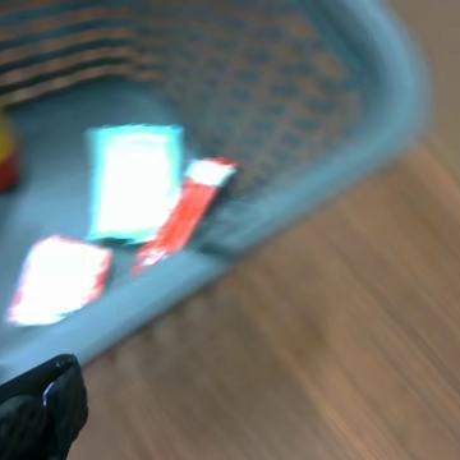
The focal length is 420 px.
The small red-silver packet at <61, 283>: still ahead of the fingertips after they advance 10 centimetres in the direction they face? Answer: Yes
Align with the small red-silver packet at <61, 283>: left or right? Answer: left
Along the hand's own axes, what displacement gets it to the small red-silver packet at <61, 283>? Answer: 19.3 centimetres left, then 12.4 centimetres down, then 22.7 centimetres forward
